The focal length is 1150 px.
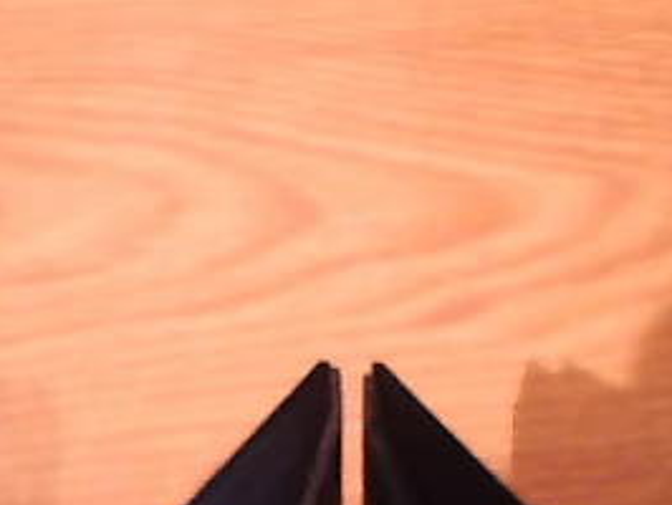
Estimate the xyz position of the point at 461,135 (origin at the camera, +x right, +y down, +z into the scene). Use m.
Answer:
(0.026, -0.025, 0.241)

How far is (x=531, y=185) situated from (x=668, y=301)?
0.116 ft

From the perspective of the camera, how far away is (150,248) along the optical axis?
23.6 centimetres

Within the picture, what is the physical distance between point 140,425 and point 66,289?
0.108ft

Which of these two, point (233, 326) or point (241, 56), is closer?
point (233, 326)

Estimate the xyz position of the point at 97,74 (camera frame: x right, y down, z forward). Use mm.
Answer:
(-53, -40, 253)

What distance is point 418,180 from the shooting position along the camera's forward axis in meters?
0.24

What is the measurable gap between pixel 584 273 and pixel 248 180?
0.233 ft

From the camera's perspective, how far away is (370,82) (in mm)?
248

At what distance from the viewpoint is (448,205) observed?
0.23 metres

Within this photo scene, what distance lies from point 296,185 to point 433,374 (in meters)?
0.05

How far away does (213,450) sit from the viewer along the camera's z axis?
218 millimetres

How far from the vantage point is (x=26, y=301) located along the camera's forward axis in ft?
0.77

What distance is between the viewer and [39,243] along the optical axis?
238 millimetres

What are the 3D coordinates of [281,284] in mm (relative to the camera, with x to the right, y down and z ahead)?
(-11, 6, 231)

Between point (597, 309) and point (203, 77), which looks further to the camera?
point (203, 77)

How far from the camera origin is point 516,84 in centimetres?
24.5

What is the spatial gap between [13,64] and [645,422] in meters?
0.15

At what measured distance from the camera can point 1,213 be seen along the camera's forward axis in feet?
0.79

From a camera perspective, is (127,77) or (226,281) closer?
(226,281)
